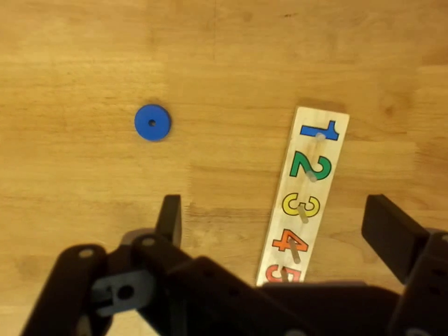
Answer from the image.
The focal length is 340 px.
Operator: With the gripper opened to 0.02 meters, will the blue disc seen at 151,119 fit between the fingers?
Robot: No
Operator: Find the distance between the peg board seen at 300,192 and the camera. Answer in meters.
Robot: 0.376 meters
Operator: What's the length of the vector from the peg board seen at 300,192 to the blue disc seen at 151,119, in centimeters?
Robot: 18.0 centimeters
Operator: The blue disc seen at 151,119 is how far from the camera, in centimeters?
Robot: 36.6 centimeters
